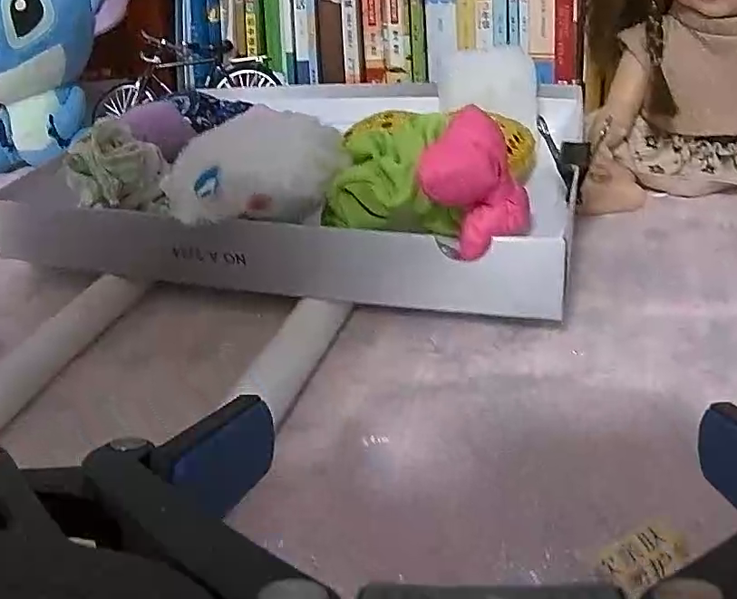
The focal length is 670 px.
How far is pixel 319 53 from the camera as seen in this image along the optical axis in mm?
567

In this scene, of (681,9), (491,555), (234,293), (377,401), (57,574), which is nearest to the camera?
(57,574)

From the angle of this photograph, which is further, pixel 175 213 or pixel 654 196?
pixel 654 196

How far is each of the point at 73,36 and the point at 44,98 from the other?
0.190 ft

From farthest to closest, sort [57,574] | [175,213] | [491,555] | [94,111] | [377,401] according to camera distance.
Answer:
[94,111] → [175,213] → [377,401] → [491,555] → [57,574]

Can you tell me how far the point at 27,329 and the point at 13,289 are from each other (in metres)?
0.051

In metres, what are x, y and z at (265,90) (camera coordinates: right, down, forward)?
(-0.079, -0.151, 0.478)

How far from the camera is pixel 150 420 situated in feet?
0.804

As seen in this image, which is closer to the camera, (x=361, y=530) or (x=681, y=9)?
(x=361, y=530)

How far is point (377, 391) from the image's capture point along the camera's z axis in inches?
9.91

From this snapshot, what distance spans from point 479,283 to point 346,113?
0.256 metres

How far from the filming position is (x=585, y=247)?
33.6 cm

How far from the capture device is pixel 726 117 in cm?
37.2

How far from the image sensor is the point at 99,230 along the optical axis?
0.978ft

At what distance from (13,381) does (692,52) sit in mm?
413

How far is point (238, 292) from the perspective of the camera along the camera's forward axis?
31.7 cm

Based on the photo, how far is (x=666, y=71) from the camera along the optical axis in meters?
0.376

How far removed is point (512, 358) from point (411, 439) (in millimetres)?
59

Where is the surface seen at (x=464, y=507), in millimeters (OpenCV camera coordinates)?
(28, 64, 200)

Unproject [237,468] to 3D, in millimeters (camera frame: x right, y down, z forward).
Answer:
(-24, 30, 116)

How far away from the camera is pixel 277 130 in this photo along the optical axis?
10.32 inches

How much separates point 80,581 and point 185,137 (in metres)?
0.327

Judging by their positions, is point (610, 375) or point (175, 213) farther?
point (175, 213)
